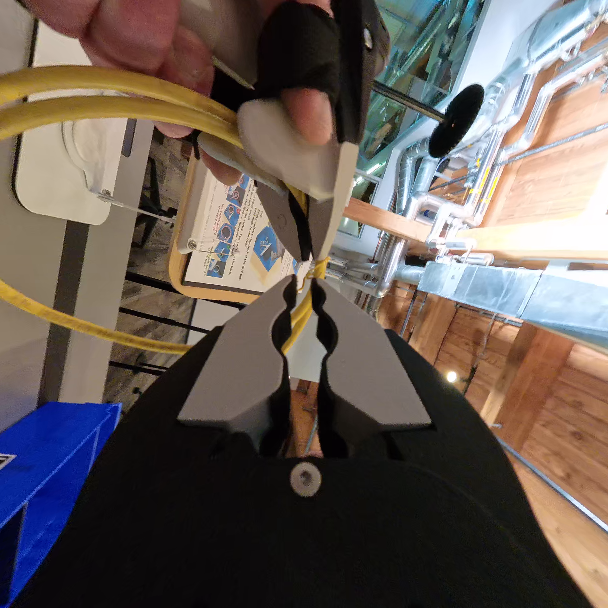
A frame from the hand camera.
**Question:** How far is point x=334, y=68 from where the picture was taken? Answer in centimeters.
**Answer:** 9.3

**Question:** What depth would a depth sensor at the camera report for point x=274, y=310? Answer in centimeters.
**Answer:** 10.4

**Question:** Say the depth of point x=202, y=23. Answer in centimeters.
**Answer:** 8.9

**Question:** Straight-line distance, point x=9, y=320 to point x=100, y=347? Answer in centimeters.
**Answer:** 23.9

